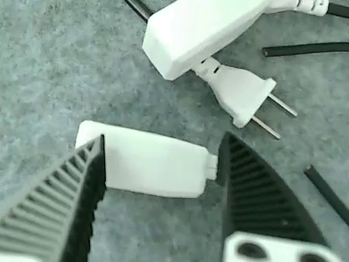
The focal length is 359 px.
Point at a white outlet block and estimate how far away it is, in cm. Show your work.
Pixel: (148, 167)
Edge pixels: (139, 192), (150, 133)
Apparent size = √((150 − 139)² + (192 − 133)²) = 60 px
Physical size ≈ 2.1 cm
Depth = focal length × physical size ÷ apparent size = 359 × 2.1 ÷ 60 = 12.6 cm
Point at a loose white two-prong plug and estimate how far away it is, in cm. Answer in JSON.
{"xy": [244, 95], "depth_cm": 15.5}
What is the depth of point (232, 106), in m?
0.16
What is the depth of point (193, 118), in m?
0.16
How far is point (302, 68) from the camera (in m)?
0.17
